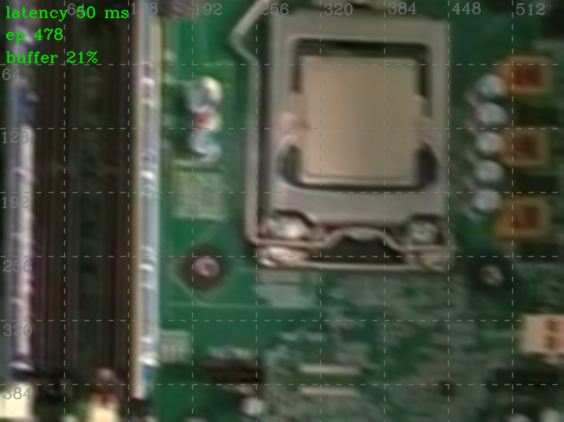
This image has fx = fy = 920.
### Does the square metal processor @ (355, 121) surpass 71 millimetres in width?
No.

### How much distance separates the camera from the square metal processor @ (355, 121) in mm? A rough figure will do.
It's roughly 234 millimetres from the lens.

